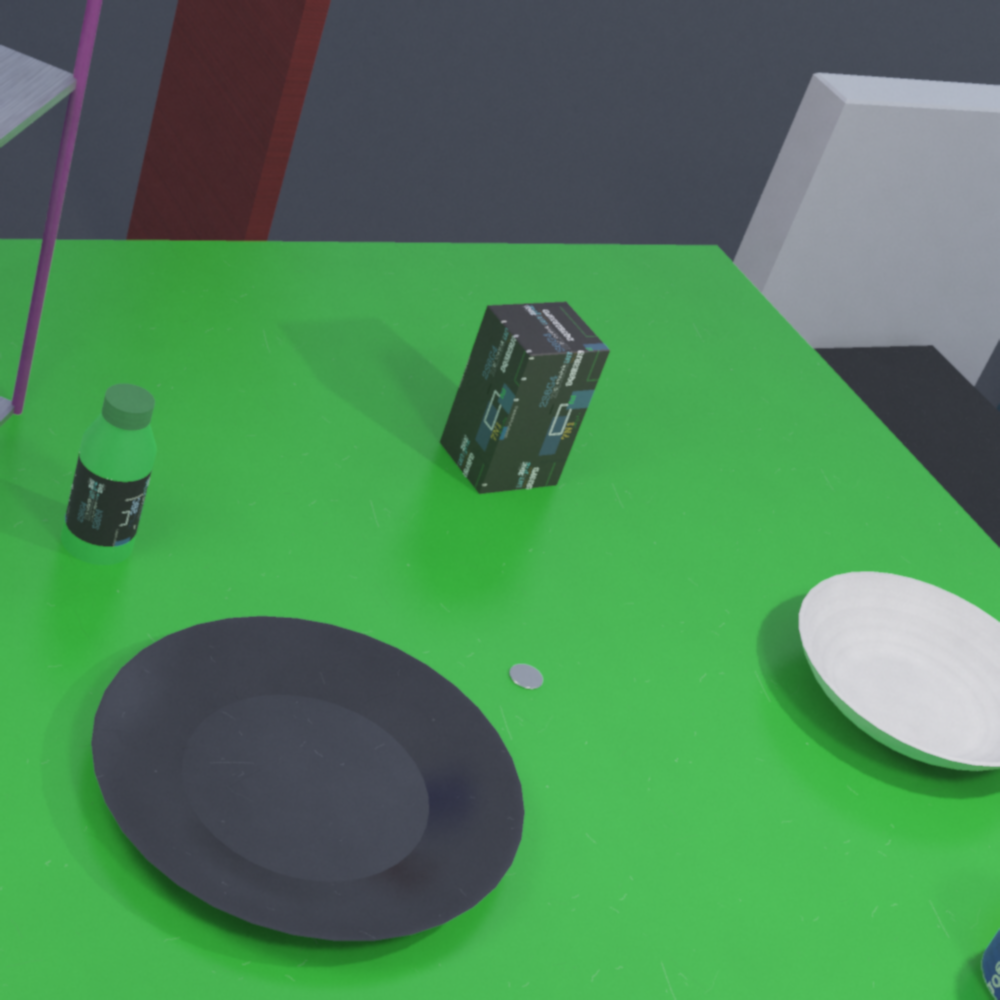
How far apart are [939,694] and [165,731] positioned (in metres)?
0.56

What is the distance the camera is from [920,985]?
114.6 cm

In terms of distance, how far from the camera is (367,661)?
120.3 cm

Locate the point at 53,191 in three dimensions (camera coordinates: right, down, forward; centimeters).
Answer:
(-27.9, -19.3, 122.1)

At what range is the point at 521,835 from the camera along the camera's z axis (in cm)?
111.7

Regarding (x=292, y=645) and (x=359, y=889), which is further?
(x=292, y=645)

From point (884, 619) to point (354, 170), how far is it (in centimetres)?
204.6

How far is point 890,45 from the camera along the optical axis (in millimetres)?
4585

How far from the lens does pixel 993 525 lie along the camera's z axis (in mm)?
2550

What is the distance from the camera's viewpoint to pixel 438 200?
10.775ft

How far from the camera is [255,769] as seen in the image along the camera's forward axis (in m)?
1.12

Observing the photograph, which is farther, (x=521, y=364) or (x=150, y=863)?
(x=521, y=364)

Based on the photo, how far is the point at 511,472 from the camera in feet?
4.62

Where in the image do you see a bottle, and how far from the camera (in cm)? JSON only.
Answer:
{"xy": [111, 478], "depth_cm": 118.3}

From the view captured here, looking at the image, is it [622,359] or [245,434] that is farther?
[622,359]

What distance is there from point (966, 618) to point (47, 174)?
6.407 ft

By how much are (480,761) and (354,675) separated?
9.7 centimetres

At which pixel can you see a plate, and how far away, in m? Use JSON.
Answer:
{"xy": [308, 778], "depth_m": 1.125}

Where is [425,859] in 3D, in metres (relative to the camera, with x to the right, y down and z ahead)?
(-0.042, 0.202, 1.097)
